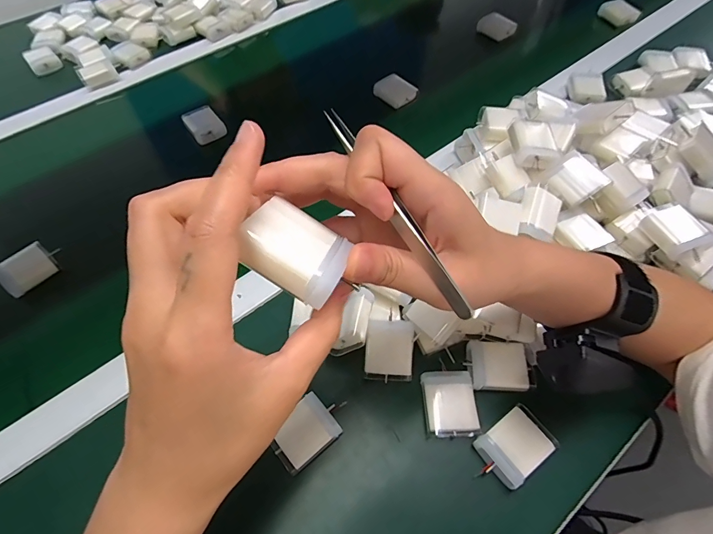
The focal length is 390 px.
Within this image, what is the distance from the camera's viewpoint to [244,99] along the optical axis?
124.2cm

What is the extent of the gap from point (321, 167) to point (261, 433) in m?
0.121

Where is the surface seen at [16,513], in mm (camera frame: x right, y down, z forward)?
(-311, 225, 333)

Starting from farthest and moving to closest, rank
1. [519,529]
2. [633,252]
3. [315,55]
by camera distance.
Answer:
[315,55], [633,252], [519,529]

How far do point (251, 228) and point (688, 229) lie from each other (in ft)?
1.326

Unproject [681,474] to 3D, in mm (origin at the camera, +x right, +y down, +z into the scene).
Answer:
(290, 187, 350)

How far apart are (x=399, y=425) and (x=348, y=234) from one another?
0.184 metres

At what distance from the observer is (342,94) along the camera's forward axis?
136.3cm

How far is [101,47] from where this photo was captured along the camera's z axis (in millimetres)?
602

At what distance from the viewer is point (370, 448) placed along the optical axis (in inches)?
12.32

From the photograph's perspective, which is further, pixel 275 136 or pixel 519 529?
pixel 275 136

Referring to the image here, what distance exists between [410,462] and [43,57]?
2.555ft

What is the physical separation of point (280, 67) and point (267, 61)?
4.7cm

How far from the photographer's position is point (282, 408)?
0.528ft

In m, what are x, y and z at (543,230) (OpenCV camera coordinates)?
(0.176, -0.034, 0.373)

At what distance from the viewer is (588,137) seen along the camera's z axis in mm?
427

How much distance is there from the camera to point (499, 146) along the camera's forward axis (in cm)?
42.8

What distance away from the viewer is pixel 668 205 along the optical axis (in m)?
0.395

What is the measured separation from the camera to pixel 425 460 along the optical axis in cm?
31.0

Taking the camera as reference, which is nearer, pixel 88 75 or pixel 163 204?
pixel 163 204

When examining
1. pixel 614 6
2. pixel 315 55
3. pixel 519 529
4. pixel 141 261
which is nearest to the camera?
pixel 141 261

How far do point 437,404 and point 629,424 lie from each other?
160mm
